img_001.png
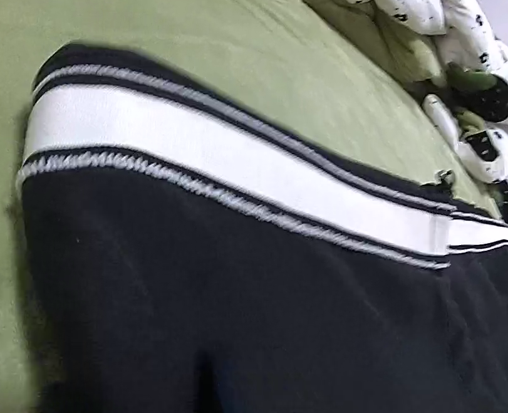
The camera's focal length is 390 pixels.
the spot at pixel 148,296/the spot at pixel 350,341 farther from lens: The spot at pixel 350,341.
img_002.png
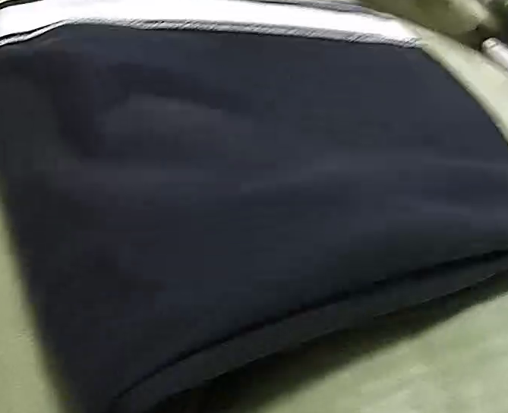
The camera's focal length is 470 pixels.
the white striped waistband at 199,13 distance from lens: 29.9 cm.
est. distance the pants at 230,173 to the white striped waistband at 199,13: 17.3 cm.
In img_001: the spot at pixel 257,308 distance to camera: 13.6 cm.
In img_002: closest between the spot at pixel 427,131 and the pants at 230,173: The pants at 230,173.
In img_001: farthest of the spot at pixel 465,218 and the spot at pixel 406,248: The spot at pixel 465,218.
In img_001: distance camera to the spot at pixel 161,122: 13.3 cm.
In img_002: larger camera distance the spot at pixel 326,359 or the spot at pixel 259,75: The spot at pixel 259,75.
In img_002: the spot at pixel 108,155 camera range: 17.6 cm.
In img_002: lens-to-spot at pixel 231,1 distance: 32.0 cm.
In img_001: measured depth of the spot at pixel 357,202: 21.2 cm.
